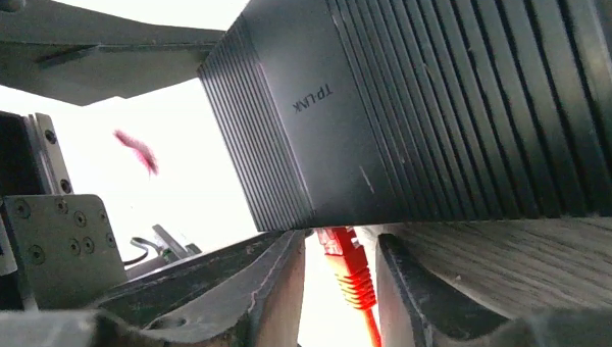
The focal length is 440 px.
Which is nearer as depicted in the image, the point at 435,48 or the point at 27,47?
the point at 435,48

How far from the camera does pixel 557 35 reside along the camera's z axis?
55 millimetres

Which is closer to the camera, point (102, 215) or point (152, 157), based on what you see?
point (102, 215)

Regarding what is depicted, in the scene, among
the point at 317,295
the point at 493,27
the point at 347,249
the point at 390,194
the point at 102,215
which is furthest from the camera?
the point at 317,295

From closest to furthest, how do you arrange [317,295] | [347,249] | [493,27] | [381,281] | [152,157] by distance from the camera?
[493,27] → [381,281] → [347,249] → [317,295] → [152,157]

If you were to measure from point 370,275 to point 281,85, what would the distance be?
81 mm

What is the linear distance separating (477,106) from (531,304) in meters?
0.062

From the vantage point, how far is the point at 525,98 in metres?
0.062

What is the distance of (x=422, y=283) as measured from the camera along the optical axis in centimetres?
9.5

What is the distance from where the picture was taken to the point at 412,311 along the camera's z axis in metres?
0.078

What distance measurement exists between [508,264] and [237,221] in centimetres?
20.8

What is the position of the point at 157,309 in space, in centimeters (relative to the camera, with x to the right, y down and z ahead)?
(-4.3, 3.9, 13.0)

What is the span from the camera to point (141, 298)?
130 millimetres

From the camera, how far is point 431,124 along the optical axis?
0.079m

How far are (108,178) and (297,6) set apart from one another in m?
0.707

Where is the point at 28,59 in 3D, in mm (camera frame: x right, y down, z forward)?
(-80, -33, 135)

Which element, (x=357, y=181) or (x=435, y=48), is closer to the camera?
(x=435, y=48)

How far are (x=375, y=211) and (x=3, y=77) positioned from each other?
12.0cm

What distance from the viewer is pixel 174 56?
0.507 ft

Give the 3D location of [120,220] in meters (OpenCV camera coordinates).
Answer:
(-0.282, 0.074, 0.699)

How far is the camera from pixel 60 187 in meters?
0.173

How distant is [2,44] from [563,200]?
0.139 meters

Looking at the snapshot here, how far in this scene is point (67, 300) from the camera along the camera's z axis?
0.483ft
